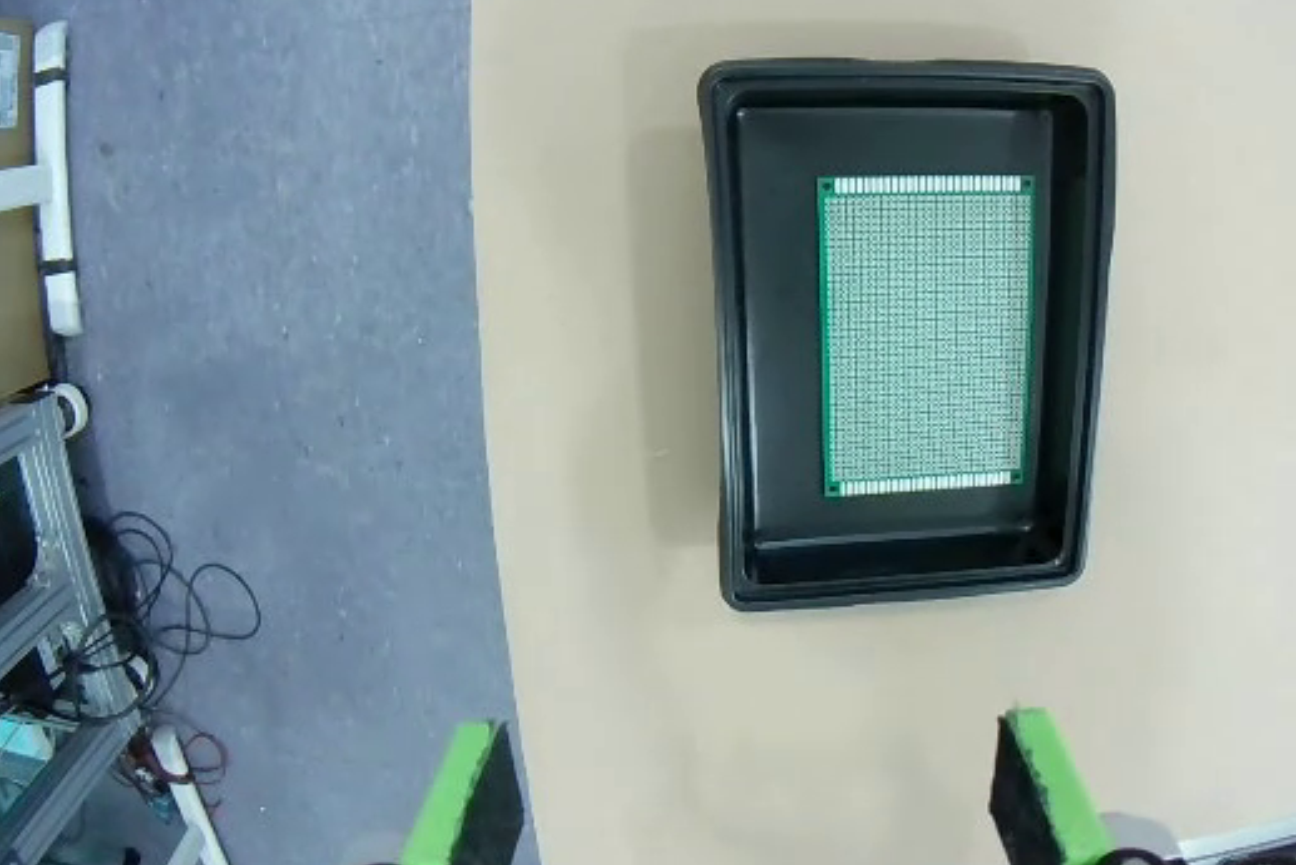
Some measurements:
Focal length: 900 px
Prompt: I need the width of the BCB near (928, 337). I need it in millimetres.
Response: 81 millimetres

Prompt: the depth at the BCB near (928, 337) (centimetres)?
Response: 32.5 centimetres

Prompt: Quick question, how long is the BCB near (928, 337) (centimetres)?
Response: 11.8 centimetres

